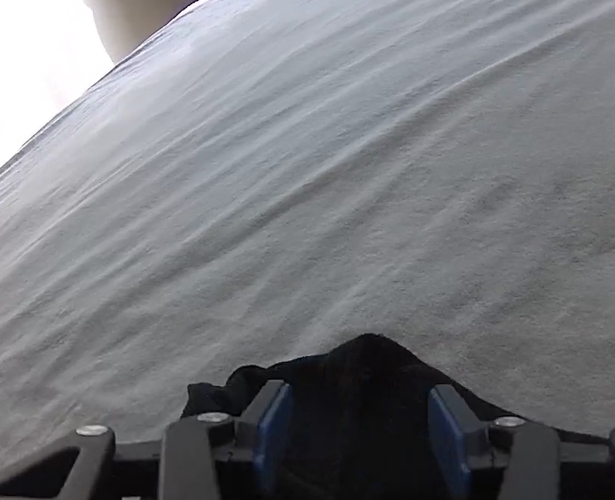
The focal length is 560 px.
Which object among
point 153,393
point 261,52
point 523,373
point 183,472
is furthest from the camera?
point 261,52

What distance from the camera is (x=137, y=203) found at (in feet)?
1.534

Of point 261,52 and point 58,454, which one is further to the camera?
point 261,52

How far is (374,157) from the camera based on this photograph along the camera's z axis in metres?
0.340

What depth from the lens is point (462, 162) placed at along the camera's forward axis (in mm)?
292

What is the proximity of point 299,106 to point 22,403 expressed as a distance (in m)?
0.325

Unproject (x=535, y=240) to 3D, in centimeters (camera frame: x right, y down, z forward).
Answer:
(9.6, -0.4, 22.2)

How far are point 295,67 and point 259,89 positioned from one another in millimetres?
48

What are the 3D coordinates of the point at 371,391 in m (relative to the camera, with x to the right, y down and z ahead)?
(0.022, 0.050, 0.192)

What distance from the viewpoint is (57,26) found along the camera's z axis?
5.622 ft

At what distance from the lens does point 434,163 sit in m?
0.305

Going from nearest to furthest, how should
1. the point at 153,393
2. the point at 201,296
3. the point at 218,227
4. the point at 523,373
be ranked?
the point at 523,373, the point at 153,393, the point at 201,296, the point at 218,227

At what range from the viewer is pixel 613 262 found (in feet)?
0.628

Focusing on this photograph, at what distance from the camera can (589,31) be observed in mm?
353

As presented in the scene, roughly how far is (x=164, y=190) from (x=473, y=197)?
286 mm

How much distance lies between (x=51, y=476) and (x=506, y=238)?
205mm

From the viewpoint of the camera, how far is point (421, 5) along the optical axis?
573 mm

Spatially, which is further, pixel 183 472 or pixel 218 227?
pixel 218 227

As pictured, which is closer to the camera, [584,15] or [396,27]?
[584,15]

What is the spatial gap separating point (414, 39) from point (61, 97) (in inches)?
62.93

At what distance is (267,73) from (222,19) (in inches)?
23.98

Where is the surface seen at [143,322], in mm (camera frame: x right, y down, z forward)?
(-96, 42, 313)

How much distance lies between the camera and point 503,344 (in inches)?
7.42
